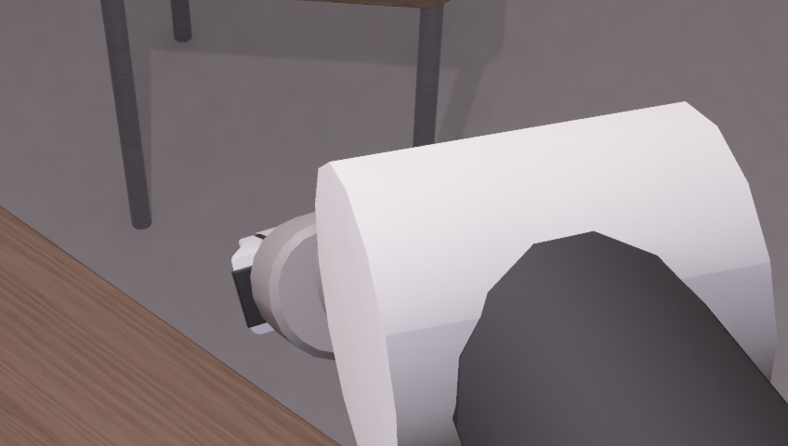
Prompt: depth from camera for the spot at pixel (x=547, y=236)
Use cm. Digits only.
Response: 34.9

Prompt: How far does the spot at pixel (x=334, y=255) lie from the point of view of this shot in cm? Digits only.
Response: 38.8

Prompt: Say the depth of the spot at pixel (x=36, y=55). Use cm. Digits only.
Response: 242.2

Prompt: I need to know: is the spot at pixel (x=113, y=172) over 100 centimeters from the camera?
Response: Yes.

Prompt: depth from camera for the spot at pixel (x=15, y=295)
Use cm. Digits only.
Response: 100.2

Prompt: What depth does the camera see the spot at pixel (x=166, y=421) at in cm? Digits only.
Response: 94.3

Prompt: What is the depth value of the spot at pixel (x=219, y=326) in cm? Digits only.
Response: 209.4

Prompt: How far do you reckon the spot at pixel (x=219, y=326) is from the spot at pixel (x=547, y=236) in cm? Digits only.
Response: 176.9

